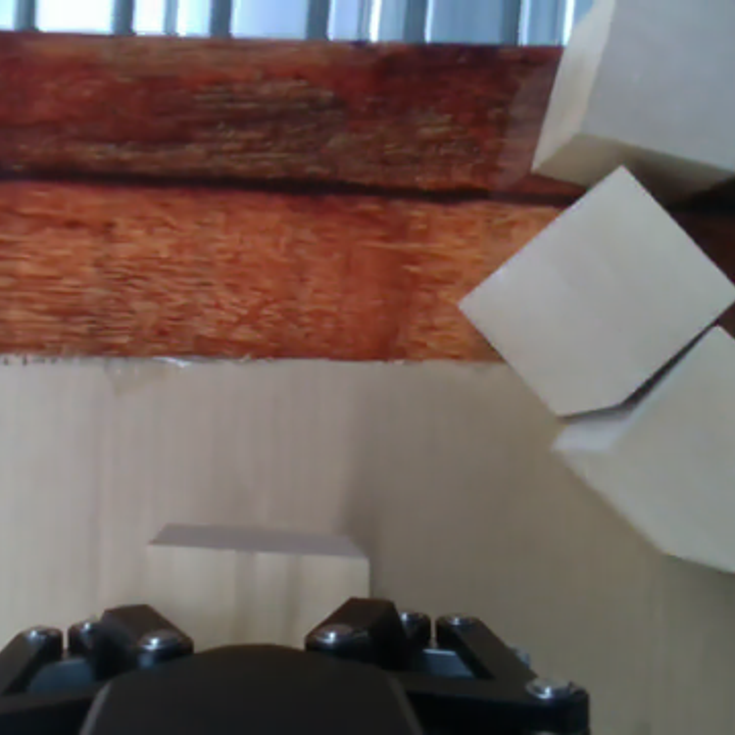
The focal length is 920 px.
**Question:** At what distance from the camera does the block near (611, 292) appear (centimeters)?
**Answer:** Its depth is about 32.0 centimeters.

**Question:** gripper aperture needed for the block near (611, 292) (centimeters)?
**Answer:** Looks like 7.9 centimeters.

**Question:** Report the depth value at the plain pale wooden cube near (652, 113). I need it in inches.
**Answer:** I'd say 12.7 inches.

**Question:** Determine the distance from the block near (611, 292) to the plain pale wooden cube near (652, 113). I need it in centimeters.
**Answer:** roughly 6.5 centimeters

